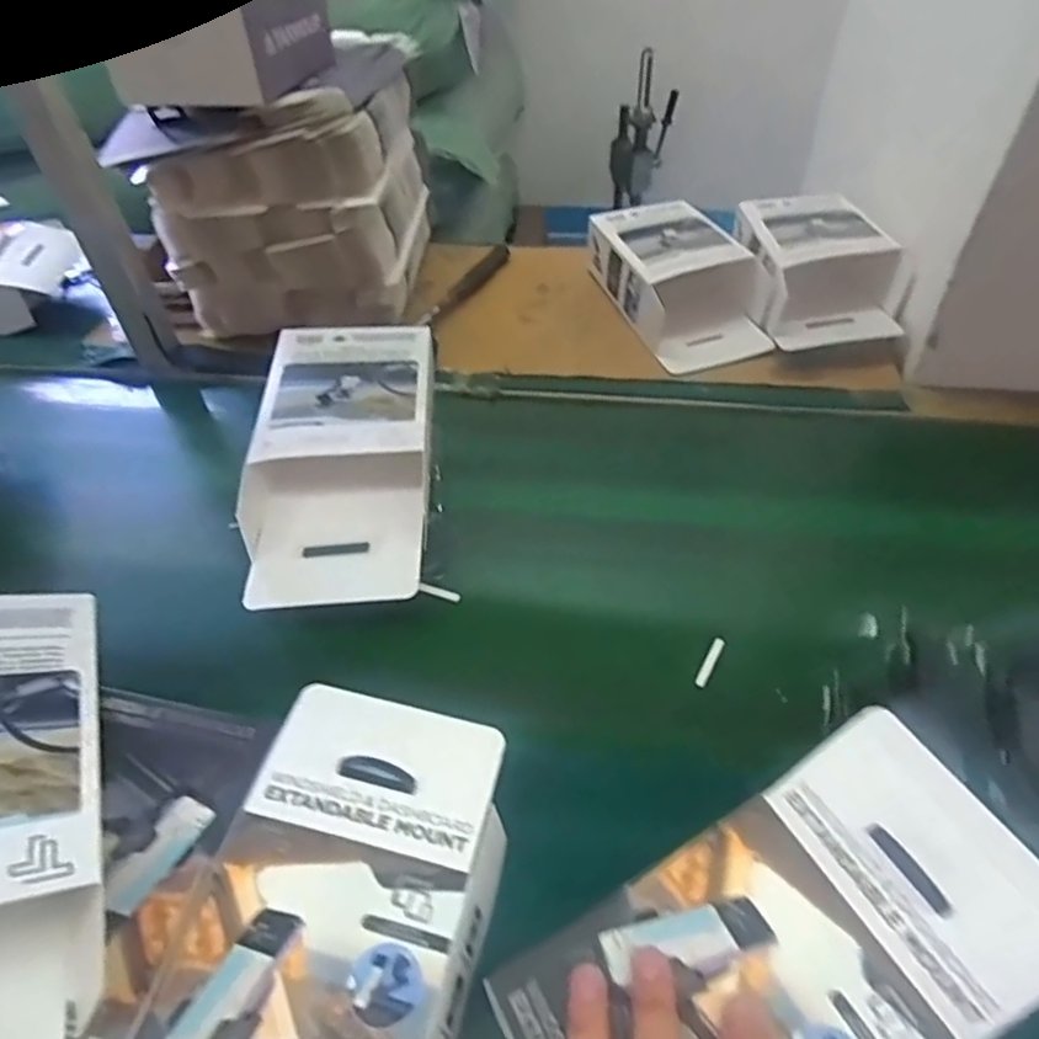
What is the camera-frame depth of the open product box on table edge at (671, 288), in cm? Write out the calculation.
Opposite edges: (660, 202), (696, 374)
True span across the line of sight ≈ 21.0 cm
Span in pixels = √((696 - 660)² + (374 - 202)²) = 176 px
Focal length ≈ 710 px
Depth = focal length · true span / span in pixels = 710 · 21.0 / 176 = 84.7 cm
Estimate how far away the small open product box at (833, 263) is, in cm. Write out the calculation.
Opposite edges: (756, 272), (910, 272)
True span across the line of sight ≈ 18.3 cm
Span in pixels = 910 - 756 = 154 px
Depth = focal length · true span / span in pixels = 710 · 18.3 / 154 = 84.4 cm
